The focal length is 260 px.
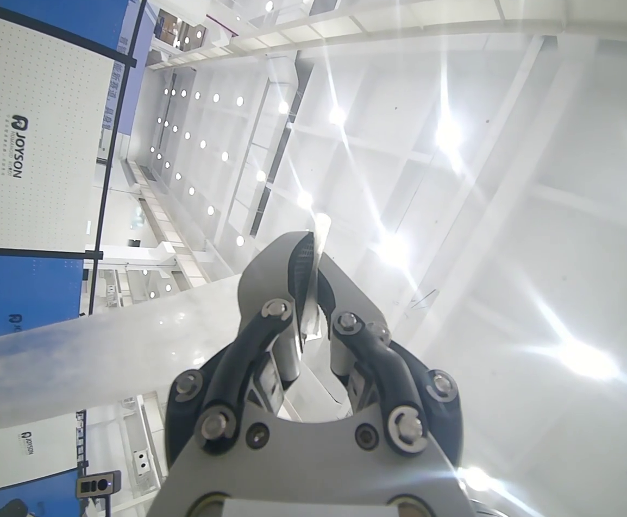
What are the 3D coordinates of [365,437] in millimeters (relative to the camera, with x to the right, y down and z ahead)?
(13, 44, 63)

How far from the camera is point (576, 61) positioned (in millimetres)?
3919

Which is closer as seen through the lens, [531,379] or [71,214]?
[71,214]

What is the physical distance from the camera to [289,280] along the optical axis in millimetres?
101

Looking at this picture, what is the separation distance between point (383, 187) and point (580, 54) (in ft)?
14.098

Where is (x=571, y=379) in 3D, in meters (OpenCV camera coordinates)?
(4.636, 2.205, 4.323)

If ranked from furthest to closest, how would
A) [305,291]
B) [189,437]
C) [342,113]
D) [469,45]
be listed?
[342,113]
[469,45]
[305,291]
[189,437]

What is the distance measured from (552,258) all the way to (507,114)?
9.416 ft

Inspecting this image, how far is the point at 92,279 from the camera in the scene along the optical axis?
2.065 metres

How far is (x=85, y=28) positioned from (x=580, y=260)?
681.1cm

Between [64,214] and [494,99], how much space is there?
22.412ft

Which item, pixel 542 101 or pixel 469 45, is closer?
pixel 542 101

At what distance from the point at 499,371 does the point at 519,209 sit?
321.0 centimetres

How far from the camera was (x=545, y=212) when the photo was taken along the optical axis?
450.0cm

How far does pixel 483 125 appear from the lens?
5040mm

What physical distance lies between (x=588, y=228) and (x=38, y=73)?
274.00 inches

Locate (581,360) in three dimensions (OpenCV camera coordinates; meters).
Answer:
(4.741, 1.821, 4.234)

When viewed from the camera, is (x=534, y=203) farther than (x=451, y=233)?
No

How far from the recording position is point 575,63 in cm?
393.0

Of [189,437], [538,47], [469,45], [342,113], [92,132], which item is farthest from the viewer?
[342,113]

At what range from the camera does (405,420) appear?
62 mm

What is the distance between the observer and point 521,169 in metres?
4.687

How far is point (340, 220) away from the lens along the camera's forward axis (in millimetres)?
7256
